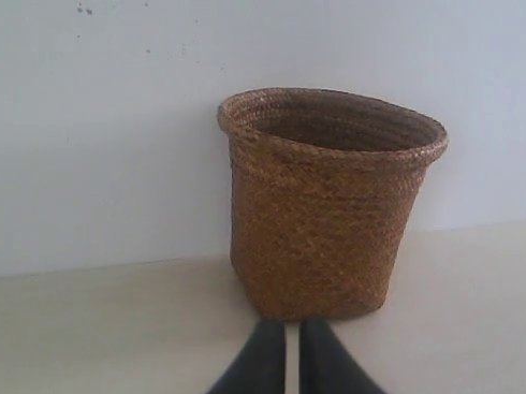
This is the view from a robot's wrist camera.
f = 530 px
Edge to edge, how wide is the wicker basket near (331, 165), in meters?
0.204 meters.
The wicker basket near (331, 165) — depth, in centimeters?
48.5 centimeters.
